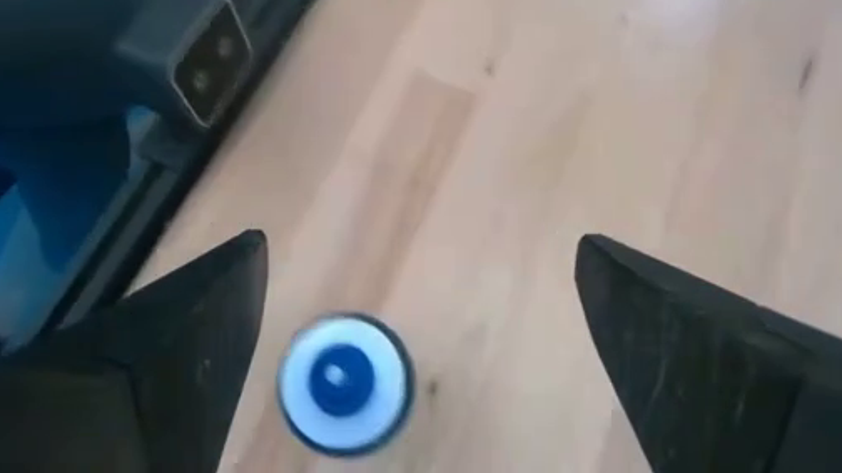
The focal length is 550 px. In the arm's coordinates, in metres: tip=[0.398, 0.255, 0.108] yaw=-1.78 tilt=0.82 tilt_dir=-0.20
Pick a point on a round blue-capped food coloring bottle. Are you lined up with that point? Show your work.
Round blue-capped food coloring bottle: at (346, 383)
Where the gripper would land if lowered straight down: (400, 350)
Offset right in the image ≈ -0.015 m
Offset up in the image ≈ -0.021 m
Image right, in the arm's axes = (cos(yaw), sin(yaw)) = (cos(-1.78), sin(-1.78)) = (-0.208, -0.978)
Image up, in the arm's axes = (-sin(yaw), cos(yaw)) = (0.978, -0.208)
Move = offset right · image right + offset up · image up = -0.015 · (-0.208, -0.978) + (-0.021) · (0.978, -0.208) = (-0.017, 0.019) m
Target = tip + move = (0.398, 0.255) + (-0.017, 0.019) = (0.381, 0.274) m
Length of the move = √((-0.017)² + 0.019²) = 0.025 m
Lined up (within 0.02 m)? 0.025 ≥ 0.02, so no
